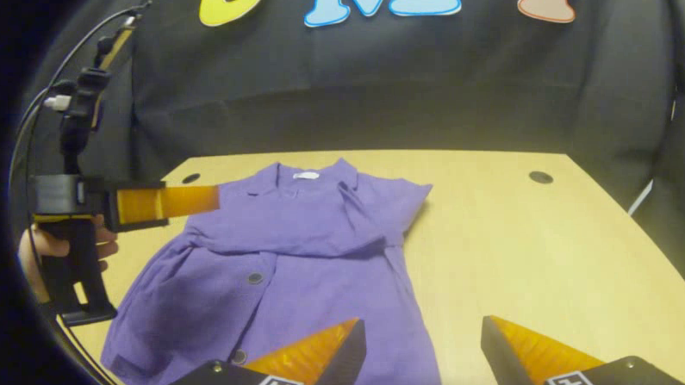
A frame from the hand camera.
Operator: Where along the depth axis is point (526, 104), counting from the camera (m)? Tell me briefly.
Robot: In this image, the depth of point (526, 104) is roughly 0.507 m.
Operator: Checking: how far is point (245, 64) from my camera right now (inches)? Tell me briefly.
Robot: In this image, the depth of point (245, 64) is roughly 25.2 in.
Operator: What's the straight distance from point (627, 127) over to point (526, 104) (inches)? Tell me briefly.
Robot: The straight-line distance between point (627, 127) and point (526, 104) is 11.2 in.
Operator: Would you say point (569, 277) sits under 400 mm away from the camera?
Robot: Yes
